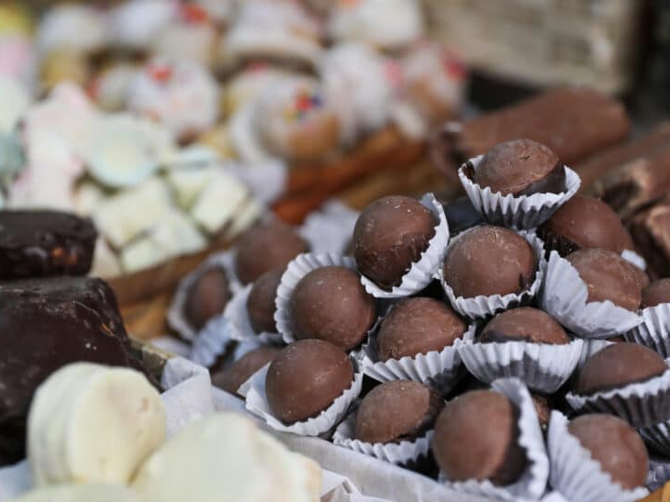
What width must the gripper clear to close on the chocolate truffle at x=479, y=439? Tell me briefly.
Answer: About 1 inch, judging by the image.
is the white paper candy cup at x=527, y=442 thinner than 2 inches across
Answer: Yes
Wider than 0.54 inches? I mean the paper wrapper at x=517, y=205.
Answer: Yes
